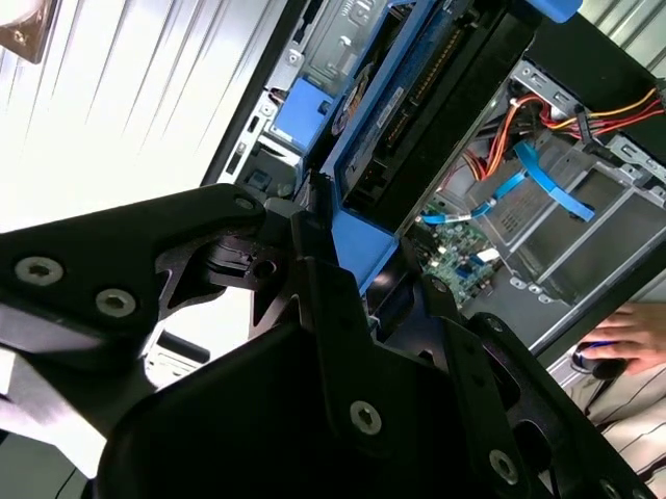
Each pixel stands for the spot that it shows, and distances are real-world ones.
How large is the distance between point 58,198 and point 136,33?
0.228 m

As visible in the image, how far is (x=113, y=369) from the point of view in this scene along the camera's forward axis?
0.066m

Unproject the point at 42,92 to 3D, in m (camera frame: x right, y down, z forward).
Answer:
(-0.315, -0.169, 0.443)

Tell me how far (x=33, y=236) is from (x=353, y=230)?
87mm

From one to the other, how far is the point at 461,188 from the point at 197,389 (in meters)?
0.461

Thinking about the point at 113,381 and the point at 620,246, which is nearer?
the point at 113,381

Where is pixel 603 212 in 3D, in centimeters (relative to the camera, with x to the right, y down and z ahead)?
(22.4, -2.9, 33.6)

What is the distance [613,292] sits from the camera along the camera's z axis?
350 mm

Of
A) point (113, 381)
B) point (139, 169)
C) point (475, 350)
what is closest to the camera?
point (113, 381)

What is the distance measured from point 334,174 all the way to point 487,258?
35.3 centimetres

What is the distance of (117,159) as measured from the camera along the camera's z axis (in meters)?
0.479

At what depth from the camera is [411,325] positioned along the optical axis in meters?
0.116

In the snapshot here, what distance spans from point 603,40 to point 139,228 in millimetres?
300

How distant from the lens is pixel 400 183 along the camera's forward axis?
135 mm

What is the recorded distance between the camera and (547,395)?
101 mm

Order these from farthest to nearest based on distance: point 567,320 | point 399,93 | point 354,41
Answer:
point 567,320, point 354,41, point 399,93

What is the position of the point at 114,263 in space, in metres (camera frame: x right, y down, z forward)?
(-0.038, 0.003, 0.072)

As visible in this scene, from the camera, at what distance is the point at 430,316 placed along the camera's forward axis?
109mm

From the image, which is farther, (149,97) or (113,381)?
(149,97)

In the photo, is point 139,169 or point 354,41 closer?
point 354,41

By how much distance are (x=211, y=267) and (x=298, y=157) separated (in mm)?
214

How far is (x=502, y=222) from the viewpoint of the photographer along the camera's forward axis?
0.396 metres

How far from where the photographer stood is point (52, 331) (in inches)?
2.39
